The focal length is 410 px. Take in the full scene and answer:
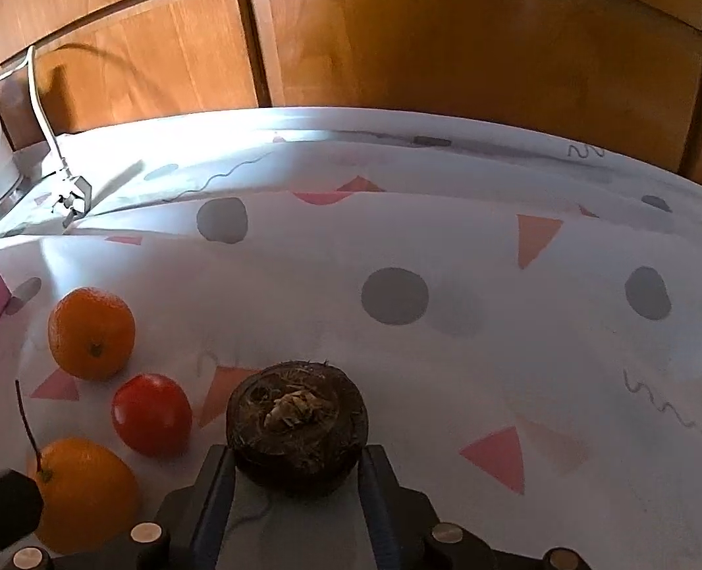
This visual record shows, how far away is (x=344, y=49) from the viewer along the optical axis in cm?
29.1

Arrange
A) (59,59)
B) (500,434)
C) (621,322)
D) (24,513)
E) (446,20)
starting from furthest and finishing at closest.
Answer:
(59,59) → (446,20) → (621,322) → (500,434) → (24,513)

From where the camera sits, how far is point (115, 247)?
0.20 meters

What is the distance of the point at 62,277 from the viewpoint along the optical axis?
19.3 centimetres

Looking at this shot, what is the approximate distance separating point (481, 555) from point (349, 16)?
1.110ft

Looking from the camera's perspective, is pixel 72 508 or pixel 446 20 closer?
pixel 72 508

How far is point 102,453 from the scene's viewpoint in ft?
0.32

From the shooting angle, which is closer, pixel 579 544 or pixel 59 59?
pixel 579 544

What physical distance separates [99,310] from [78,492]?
0.07 meters

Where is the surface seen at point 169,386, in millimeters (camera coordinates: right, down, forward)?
(-62, 34, 125)

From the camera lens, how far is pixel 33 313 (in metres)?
0.18

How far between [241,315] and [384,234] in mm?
78

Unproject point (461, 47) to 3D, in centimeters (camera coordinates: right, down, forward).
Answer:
(9.1, -18.8, 27.1)

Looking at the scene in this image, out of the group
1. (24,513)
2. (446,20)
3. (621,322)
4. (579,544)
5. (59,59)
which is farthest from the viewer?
(59,59)

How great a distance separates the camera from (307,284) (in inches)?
7.50

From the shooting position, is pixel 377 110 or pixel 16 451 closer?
pixel 16 451

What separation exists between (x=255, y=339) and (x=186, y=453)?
0.06m

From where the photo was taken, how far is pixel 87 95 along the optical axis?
33.4 cm

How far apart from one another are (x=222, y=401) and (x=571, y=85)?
335 mm

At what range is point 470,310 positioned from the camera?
0.18 m

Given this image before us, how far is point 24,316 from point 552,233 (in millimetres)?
287

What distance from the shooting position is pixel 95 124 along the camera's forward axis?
0.36 metres

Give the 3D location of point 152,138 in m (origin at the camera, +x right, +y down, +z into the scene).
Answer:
(-0.176, -0.142, 0.325)
